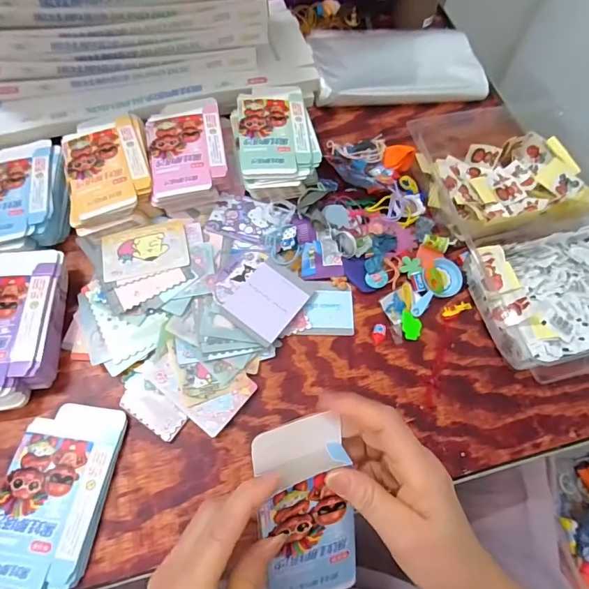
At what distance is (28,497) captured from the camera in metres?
0.344

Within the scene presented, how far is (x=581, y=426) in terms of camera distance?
0.403 meters

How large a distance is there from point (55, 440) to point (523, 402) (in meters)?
0.447

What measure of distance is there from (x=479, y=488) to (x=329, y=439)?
30.0 centimetres

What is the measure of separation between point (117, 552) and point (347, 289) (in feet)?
1.057

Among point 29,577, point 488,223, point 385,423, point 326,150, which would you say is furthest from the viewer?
point 326,150

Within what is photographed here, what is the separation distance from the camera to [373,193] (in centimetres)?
50.6

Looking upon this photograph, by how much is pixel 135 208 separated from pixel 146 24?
0.204 metres

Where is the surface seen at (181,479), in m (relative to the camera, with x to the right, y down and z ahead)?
(-0.101, 0.166, 0.367)

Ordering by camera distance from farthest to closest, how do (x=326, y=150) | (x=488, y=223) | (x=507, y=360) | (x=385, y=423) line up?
(x=326, y=150) → (x=488, y=223) → (x=507, y=360) → (x=385, y=423)

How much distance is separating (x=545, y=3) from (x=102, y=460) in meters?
1.166

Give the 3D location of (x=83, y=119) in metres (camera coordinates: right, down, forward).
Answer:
(-0.259, -0.214, 0.501)

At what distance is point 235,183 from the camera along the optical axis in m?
0.507

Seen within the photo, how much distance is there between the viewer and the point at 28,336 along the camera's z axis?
1.243ft

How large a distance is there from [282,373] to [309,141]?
0.925 feet

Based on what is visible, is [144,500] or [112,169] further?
[112,169]

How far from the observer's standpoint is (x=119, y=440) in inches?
14.55

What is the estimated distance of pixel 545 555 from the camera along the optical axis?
0.434 m

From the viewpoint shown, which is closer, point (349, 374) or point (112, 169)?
point (349, 374)

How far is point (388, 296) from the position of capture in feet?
1.469

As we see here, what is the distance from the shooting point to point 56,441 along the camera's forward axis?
36.5 cm

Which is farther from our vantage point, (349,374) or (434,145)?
(434,145)

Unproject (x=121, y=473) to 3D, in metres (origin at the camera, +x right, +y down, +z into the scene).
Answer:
(-0.155, 0.160, 0.366)
